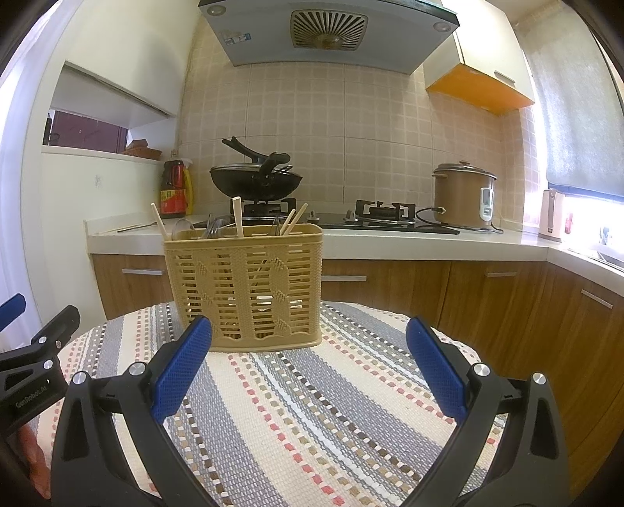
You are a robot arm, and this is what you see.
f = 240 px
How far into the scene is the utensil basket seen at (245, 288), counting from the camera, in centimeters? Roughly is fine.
25
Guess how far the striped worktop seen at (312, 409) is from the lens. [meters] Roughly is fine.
0.19
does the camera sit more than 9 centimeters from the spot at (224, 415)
yep
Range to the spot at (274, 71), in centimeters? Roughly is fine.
89
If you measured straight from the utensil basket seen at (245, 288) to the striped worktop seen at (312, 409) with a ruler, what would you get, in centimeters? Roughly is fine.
14
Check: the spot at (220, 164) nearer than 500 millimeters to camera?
nope
